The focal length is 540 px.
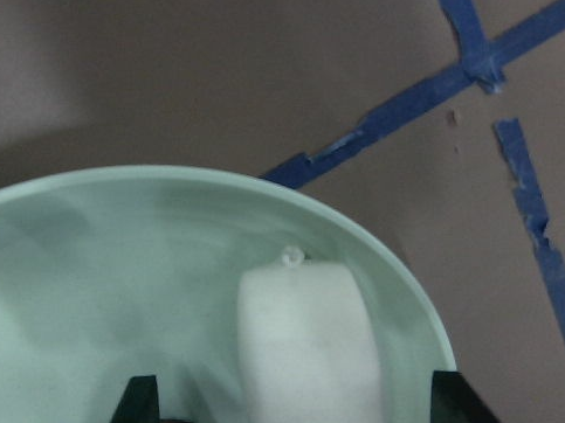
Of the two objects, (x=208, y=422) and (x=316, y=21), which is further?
(x=208, y=422)

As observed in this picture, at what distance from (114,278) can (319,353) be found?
0.062 meters

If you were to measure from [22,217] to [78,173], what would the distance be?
1.01 inches

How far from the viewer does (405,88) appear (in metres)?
0.166

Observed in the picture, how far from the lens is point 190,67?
14.6 cm

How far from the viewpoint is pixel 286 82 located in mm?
155

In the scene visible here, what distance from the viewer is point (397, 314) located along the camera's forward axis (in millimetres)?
171

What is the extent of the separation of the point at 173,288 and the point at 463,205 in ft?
0.328

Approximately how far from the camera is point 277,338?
137 mm

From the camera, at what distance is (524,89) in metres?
0.179

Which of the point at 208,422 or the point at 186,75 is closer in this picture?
the point at 186,75

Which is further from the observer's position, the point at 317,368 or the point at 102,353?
the point at 102,353

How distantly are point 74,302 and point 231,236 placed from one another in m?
0.049

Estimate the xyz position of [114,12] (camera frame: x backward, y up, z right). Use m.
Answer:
(-0.136, 0.051, -0.043)

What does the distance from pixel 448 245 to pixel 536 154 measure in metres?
0.043

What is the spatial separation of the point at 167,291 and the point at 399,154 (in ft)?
0.274

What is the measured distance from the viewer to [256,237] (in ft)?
0.517

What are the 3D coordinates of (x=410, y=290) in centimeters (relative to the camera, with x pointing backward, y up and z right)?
(-16.3, -2.3, 3.8)

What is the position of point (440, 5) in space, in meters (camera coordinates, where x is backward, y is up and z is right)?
(-0.161, 0.061, 0.046)

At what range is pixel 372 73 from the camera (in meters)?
0.162

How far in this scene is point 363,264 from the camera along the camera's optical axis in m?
0.161
